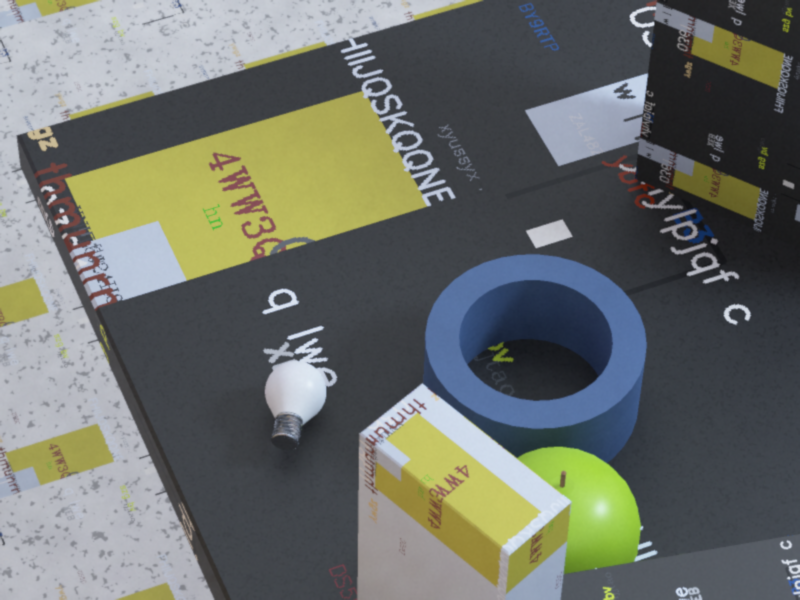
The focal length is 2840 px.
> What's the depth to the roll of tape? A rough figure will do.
About 1.4 metres.
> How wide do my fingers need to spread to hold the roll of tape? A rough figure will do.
About 0.1 metres.
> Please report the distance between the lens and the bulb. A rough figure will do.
About 1.4 metres.
